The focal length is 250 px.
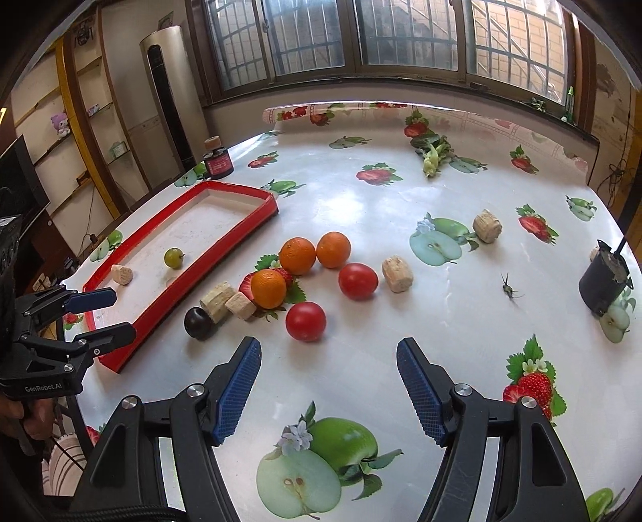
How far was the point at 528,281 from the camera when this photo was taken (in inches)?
7.86

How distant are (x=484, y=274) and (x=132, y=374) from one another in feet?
1.246

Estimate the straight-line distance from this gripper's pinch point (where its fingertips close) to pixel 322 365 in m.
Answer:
0.061

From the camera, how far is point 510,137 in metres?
0.383

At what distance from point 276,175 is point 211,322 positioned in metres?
0.307

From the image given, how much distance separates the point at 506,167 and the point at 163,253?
2.136 ft

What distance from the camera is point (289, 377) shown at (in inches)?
6.96

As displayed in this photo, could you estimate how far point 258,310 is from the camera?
0.223m

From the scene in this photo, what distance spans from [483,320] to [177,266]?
343mm

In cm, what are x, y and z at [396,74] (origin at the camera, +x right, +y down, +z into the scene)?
(37.1, -108.1, 95.7)

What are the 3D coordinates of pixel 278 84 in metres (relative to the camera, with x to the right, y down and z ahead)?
(-0.343, -1.341, 1.313)

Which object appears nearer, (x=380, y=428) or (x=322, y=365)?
(x=380, y=428)

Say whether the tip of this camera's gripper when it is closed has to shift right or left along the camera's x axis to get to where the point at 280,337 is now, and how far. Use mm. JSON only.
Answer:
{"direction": "left", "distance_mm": 41}

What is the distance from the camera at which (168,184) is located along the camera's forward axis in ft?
4.693

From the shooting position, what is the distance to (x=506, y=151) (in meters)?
0.401

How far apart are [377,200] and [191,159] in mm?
1962

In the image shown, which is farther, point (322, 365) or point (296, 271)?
point (296, 271)

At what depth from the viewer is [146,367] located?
0.618 feet

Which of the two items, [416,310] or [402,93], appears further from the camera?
[402,93]

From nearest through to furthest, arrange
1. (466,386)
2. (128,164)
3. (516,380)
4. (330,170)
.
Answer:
(466,386), (516,380), (330,170), (128,164)

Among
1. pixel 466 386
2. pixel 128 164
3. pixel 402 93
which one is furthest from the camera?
pixel 128 164

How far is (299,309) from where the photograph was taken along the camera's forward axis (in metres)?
0.187

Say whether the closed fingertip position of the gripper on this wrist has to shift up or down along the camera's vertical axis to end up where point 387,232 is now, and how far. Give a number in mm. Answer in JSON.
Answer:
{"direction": "up", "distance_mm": 86}

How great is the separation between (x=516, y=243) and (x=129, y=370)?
0.469 meters

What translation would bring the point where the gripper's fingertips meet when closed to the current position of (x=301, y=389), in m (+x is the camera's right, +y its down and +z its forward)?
(-0.020, 0.047, 0.040)

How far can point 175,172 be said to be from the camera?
1.805m

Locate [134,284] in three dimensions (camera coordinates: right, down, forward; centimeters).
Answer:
(-27.2, 1.2, 27.1)
